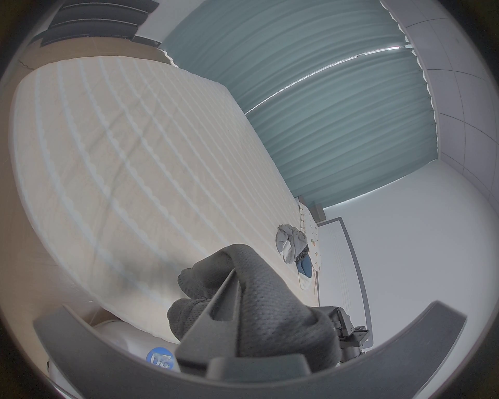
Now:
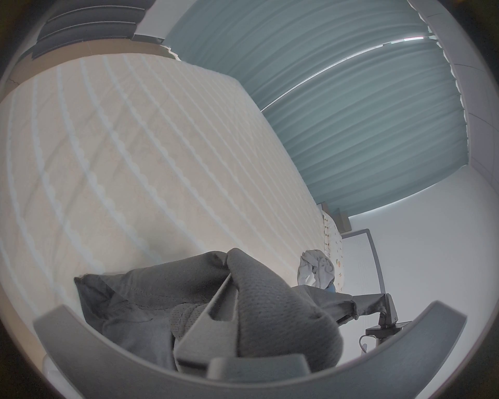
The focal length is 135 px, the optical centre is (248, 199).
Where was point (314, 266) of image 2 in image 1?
[289, 235]
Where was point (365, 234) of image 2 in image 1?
[338, 222]
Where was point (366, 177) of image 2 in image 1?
[336, 172]
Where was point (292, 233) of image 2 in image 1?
[270, 208]
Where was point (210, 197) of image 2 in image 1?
[212, 167]
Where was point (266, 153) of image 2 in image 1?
[249, 147]
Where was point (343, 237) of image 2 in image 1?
[318, 225]
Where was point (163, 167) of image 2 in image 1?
[185, 144]
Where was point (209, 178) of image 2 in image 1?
[211, 156]
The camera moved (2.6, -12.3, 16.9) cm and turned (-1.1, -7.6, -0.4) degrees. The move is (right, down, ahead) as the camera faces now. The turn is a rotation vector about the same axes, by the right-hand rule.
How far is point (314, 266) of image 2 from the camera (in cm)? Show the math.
Match in image 1: (289, 235)
Lens distortion: too large to triangulate
Depth by eye ≈ 57.6 cm
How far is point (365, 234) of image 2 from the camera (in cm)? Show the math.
Match in image 1: (338, 222)
Lens distortion: too large to triangulate
Depth by eye ≈ 119.3 cm
